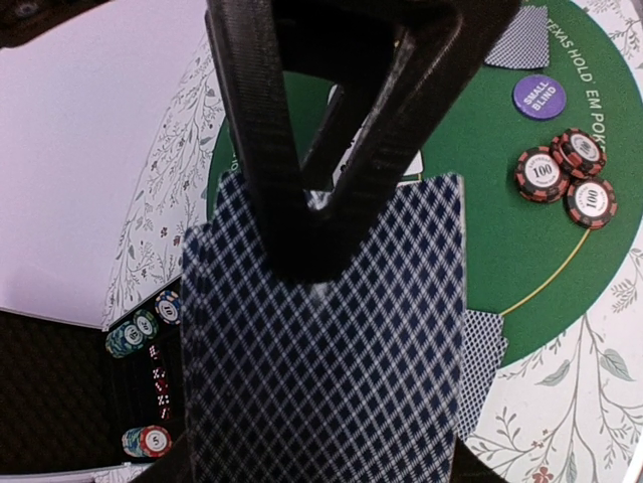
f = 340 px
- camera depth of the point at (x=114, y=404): 37 cm
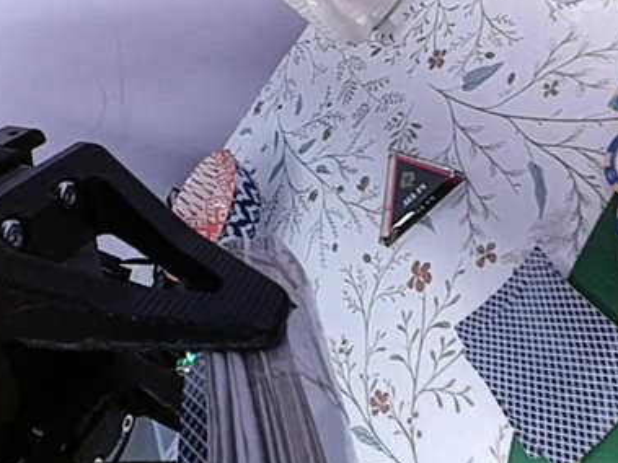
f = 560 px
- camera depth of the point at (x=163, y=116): 64 cm
